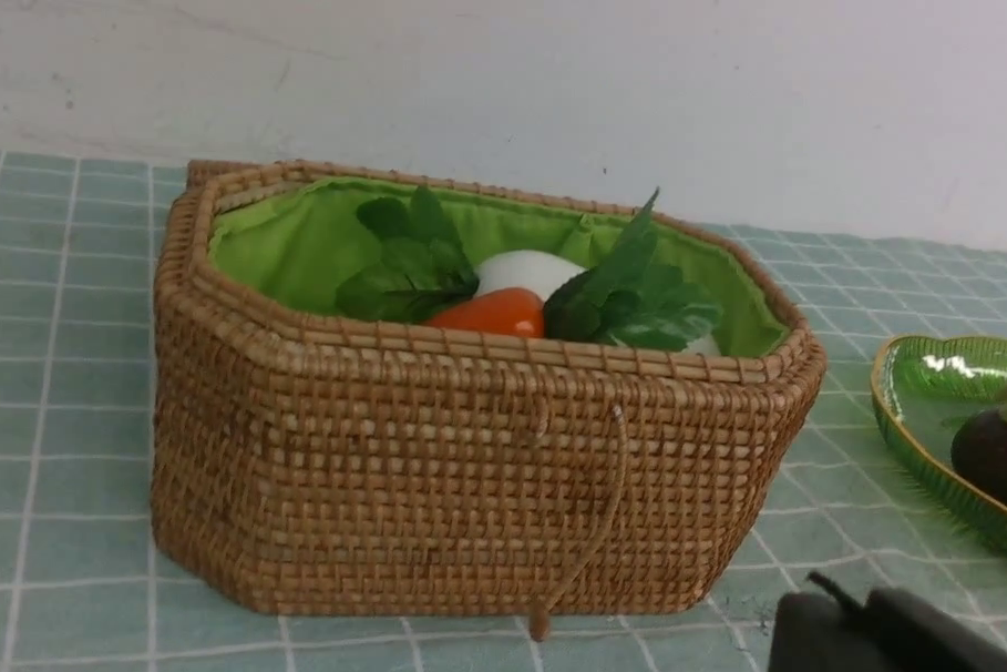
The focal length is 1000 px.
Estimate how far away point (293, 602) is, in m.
0.383
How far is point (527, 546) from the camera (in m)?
0.392
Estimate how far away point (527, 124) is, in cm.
80.6
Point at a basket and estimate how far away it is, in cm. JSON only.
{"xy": [413, 469], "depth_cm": 35.9}
